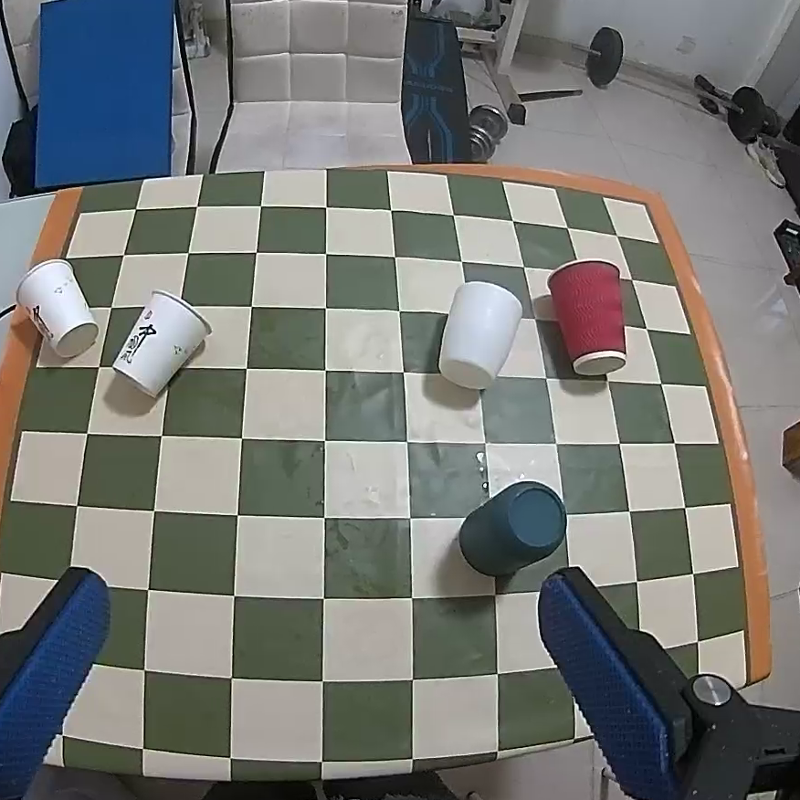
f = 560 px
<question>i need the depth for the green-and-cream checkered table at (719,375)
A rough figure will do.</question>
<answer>58 centimeters.</answer>
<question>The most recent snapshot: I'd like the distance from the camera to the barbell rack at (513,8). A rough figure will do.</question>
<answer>162 centimeters.</answer>
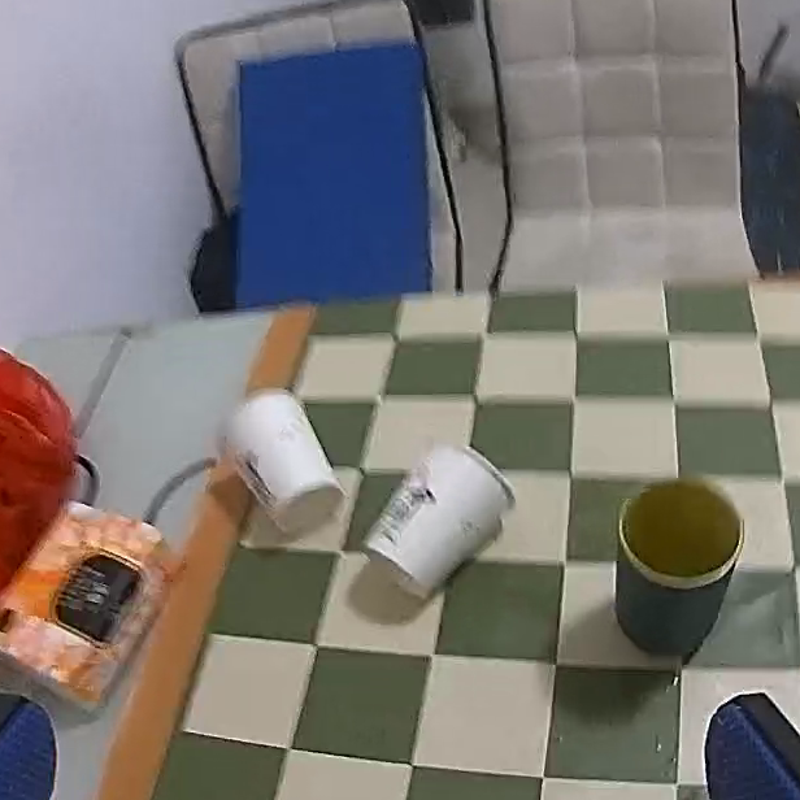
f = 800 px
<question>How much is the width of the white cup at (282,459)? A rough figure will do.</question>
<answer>6 centimeters.</answer>
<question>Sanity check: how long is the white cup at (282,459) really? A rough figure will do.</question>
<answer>11 centimeters.</answer>
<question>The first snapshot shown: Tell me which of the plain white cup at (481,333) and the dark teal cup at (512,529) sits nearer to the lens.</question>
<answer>The dark teal cup.</answer>
